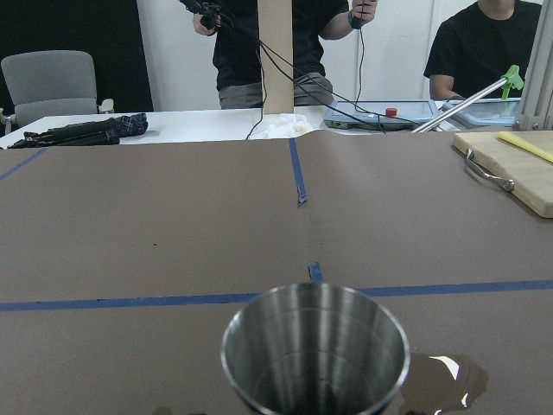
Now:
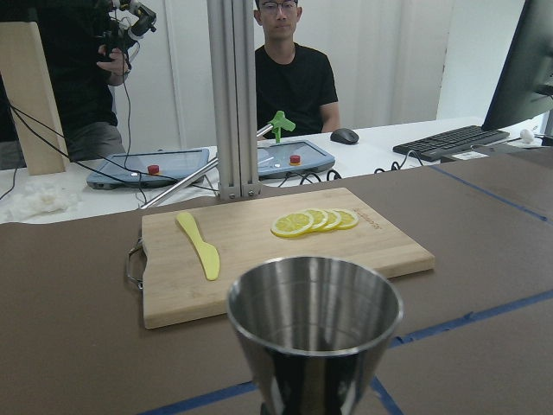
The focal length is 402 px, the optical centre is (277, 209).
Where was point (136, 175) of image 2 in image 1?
[373, 117]
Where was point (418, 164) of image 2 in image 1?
out of view
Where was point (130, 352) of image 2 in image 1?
[537, 232]
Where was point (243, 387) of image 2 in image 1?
out of view
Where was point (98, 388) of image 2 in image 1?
[530, 253]
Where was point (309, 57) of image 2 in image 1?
[532, 14]
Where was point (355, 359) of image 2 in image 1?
on the gripper
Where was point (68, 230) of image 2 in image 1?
[377, 141]
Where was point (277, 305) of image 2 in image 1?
out of view
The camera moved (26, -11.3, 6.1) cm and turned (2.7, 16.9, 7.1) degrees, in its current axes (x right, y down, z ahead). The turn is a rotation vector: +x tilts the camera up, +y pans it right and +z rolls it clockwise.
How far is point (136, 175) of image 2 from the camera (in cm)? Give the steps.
Match in image 1: (373, 117)
Lens distortion: small
Corrected for the turn = (373, 117) rotated by (-2.7, -16.9, -7.1) degrees = (242, 135)
Disparity in x = 242 - 136 = 106 px
Pixels from centre = 242 - 277 = -35 px
Depth = (focal length · move right - pixels from centre · move ahead) / disparity = (402 · 26 - (-35) · 6.1) / 106 = (10452 - (-213.5)) / 106 = 10665.5 / 106 = 100.6 cm
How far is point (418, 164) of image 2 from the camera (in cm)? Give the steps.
Match in image 1: out of view, so can't triangulate
Depth by eye ≈ 113.9 cm
